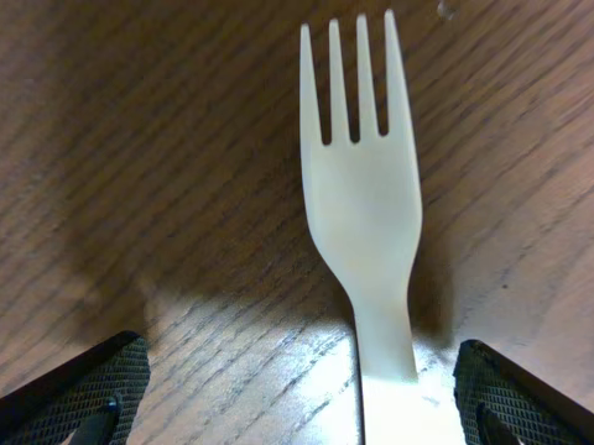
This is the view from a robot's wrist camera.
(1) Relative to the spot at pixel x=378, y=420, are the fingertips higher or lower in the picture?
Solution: In the picture, the fingertips appear higher than the spot at pixel x=378, y=420.
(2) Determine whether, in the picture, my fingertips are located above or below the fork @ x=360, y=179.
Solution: The fingertips appear below the fork @ x=360, y=179 in the picture.
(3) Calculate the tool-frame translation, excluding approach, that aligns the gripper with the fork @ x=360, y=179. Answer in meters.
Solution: It's 0.014 m right and 0.042 m up.
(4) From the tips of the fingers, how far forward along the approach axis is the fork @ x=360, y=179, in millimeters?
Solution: 14 mm more.
